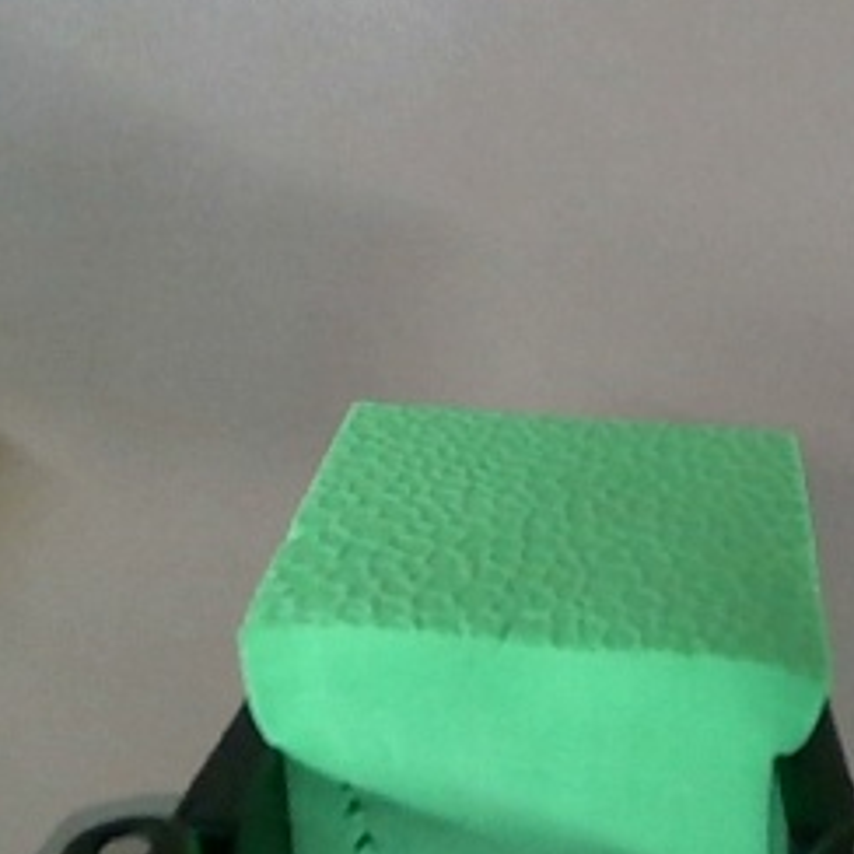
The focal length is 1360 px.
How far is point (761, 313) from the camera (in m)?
0.308
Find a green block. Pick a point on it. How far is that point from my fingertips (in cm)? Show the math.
Where the fingertips would meet: at (538, 783), depth: about 16.4 cm
Green block: at (537, 649), depth: about 13.1 cm
Forward = object depth - fingertip depth = 13.1 - 16.4 = -3.3 cm
Right of the fingertips: about 0.2 cm
Down from the fingertips: about -2.6 cm
Straight-line distance = sqrt(forward^2 + right^2 + down^2) = sqrt((-3.3)^2 + 0.2^2 + (-2.6)^2) = 4.2 cm
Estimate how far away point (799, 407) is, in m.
0.311
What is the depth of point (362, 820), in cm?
13.8
